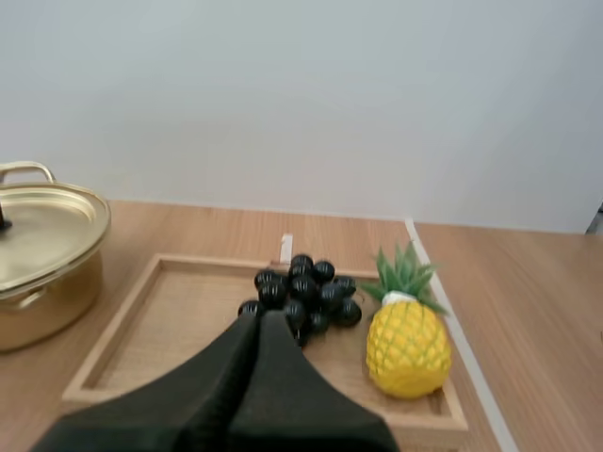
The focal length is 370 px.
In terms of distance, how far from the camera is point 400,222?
50.3 cm

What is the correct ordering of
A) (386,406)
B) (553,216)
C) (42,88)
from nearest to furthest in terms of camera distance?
(386,406)
(42,88)
(553,216)

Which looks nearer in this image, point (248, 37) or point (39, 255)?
point (39, 255)

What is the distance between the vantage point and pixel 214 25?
0.384 m

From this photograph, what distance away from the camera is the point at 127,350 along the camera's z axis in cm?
28.1

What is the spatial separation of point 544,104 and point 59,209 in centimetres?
52.7

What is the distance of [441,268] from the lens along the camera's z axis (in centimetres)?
41.7

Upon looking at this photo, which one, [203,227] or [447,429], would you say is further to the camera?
[203,227]

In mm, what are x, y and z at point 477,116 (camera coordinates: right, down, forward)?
(205, -134, 429)

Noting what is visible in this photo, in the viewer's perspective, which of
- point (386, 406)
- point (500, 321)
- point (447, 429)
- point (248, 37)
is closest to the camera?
point (447, 429)

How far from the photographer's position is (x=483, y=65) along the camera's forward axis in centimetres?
40.0

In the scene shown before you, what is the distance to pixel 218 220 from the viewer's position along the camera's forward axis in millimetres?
473

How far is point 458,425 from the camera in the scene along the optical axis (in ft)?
0.763

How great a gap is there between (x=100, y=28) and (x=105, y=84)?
58mm

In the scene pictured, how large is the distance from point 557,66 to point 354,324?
0.363 meters

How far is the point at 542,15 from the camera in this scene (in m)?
0.374

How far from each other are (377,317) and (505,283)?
8.36 inches

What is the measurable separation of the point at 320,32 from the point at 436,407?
368 mm

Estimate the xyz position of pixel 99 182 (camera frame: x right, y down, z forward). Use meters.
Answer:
(-0.274, -0.064, 0.485)

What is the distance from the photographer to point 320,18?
0.378 m

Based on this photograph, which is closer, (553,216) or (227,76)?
(227,76)

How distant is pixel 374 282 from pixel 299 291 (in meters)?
0.108

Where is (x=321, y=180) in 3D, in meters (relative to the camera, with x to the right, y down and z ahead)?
(0.023, -0.064, 0.479)
